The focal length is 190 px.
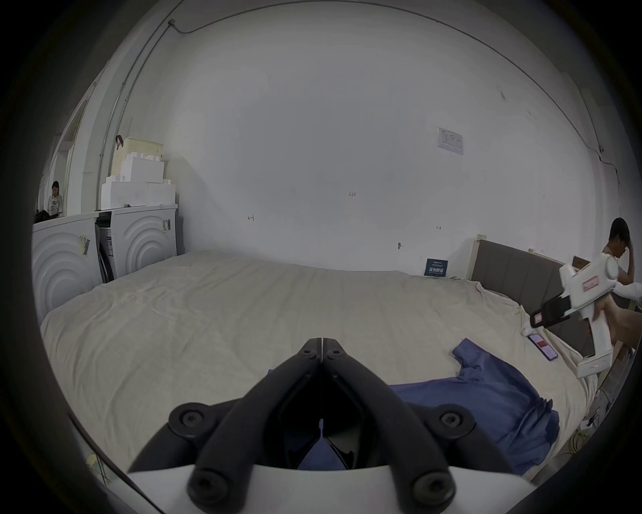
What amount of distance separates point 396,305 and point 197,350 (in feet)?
2.247

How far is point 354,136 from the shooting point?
101.6 cm

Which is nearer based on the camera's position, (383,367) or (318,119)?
(383,367)

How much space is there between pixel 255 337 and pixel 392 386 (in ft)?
1.157

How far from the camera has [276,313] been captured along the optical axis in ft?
1.897

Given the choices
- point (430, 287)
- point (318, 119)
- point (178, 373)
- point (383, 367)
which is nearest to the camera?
point (178, 373)

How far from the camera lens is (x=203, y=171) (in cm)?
113.0

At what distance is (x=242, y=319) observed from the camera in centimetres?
51.4

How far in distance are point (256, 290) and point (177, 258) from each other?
2.256 ft

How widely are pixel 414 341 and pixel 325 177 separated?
99.0cm

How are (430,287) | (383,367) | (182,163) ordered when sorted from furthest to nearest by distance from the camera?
(182,163) → (430,287) → (383,367)

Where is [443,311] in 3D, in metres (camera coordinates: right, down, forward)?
(0.493, 0.217, 0.644)

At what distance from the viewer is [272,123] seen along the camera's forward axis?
1.026 metres

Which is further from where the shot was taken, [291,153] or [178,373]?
[291,153]

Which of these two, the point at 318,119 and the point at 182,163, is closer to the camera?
the point at 318,119

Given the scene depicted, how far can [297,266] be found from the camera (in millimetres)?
1100

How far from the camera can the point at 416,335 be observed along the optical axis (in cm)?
50.6

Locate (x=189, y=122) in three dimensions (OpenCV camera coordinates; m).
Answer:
(-1.083, -1.103, 1.036)

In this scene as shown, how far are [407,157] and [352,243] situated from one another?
0.672 m

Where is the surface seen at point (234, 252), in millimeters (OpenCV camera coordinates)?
(-617, -34, 1248)

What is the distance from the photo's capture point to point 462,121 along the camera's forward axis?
0.890 m

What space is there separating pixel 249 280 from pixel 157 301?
413 millimetres

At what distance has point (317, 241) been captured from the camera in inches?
46.61
